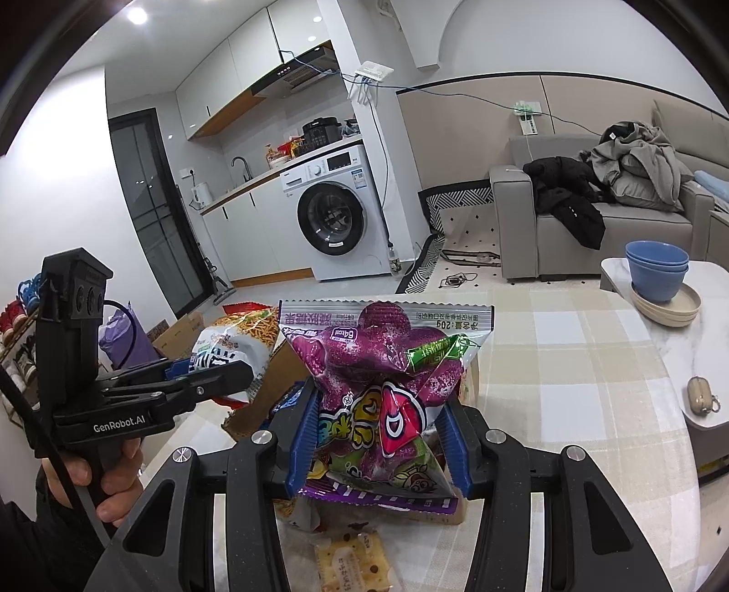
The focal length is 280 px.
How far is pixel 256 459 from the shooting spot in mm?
65

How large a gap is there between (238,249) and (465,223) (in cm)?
213.9

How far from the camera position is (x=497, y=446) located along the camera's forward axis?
69mm

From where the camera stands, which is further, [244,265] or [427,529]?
[244,265]

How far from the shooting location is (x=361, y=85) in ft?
4.333

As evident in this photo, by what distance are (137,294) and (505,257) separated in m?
2.332

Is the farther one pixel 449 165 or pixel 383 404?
pixel 449 165

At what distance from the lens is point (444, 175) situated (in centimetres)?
194.9

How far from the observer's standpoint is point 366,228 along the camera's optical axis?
186.4 centimetres

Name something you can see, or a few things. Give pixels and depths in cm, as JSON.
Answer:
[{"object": "white washing machine", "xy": [336, 213], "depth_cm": 191.1}]

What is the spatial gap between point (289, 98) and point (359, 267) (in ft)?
5.928

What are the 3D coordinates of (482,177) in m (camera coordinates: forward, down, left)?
(1.842, -1.045, -0.813)

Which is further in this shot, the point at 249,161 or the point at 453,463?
the point at 249,161

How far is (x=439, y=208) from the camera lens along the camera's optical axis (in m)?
2.108

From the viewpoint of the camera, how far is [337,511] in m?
0.235

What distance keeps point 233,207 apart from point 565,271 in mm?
2657

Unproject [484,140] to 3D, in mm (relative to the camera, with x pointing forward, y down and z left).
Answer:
(1659, -1286, -799)

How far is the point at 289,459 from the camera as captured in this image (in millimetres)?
69
